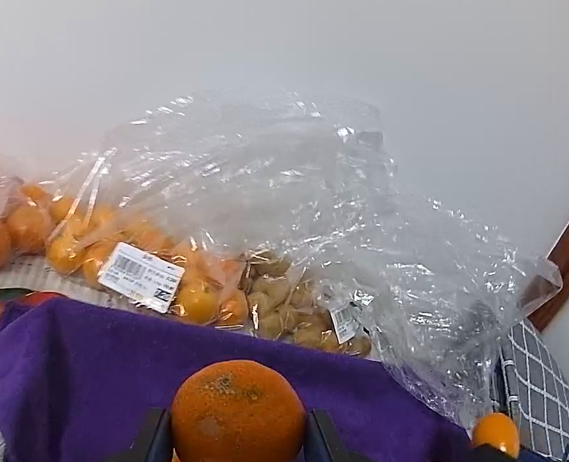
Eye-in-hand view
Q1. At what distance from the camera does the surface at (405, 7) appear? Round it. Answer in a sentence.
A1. The distance between the lens and the surface at (405, 7) is 36 cm.

